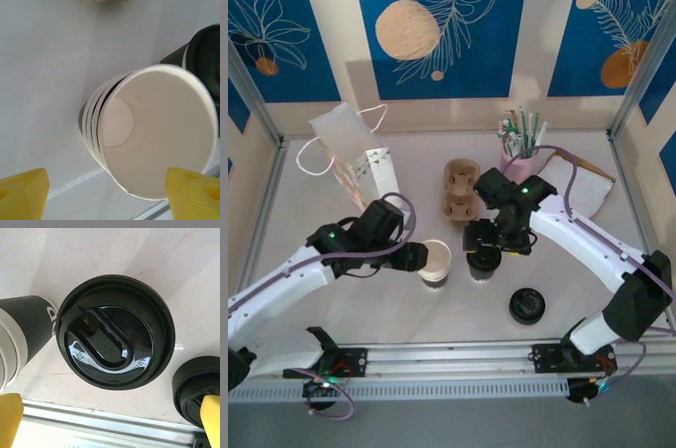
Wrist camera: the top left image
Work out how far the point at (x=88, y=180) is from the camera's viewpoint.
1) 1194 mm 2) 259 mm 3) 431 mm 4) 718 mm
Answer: 2
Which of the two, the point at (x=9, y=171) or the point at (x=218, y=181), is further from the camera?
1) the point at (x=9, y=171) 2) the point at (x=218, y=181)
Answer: 1
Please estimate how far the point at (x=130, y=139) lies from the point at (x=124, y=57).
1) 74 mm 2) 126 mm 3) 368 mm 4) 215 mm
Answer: 2
